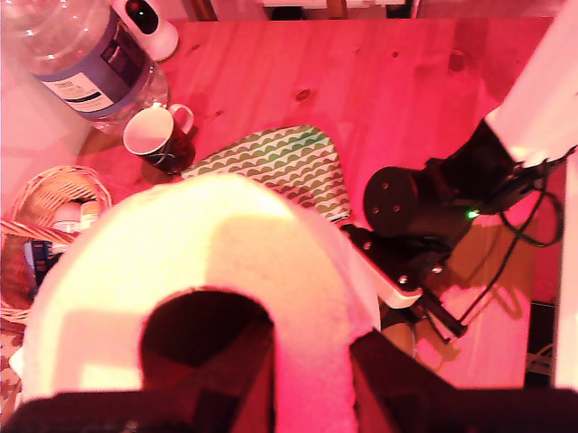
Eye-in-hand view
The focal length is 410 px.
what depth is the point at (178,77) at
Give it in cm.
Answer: approximately 74.8 centimetres
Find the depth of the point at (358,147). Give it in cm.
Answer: approximately 59.4 centimetres
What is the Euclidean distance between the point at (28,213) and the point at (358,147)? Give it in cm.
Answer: approximately 48.1 centimetres
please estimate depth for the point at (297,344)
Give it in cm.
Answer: approximately 10.1 centimetres
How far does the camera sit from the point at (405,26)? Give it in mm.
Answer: approximately 653 millimetres
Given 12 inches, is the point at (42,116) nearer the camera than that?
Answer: no
